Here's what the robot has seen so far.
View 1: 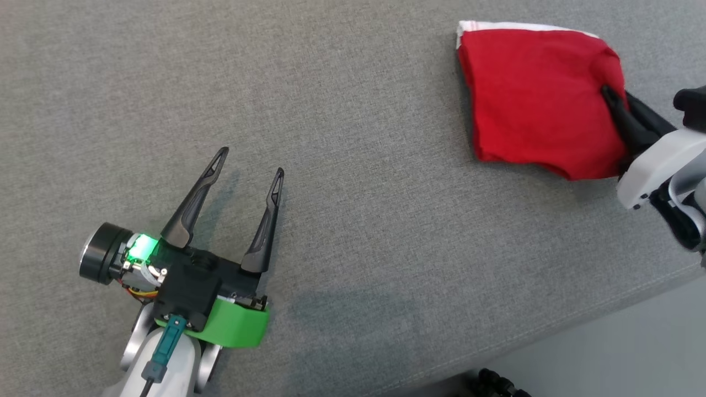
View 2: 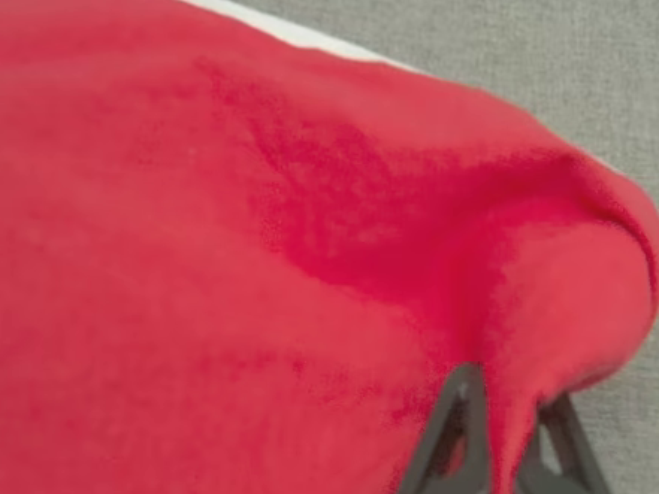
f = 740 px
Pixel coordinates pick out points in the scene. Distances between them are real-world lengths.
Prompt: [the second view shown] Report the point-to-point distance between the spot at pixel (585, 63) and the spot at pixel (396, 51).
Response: 5.3 cm.

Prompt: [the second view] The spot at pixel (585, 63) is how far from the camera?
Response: 20.6 cm.

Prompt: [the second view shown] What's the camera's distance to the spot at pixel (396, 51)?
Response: 20.8 cm.

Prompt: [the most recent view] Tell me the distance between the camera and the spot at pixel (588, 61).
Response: 20.7 cm.

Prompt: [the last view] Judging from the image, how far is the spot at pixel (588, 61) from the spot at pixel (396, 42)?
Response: 5.4 cm.

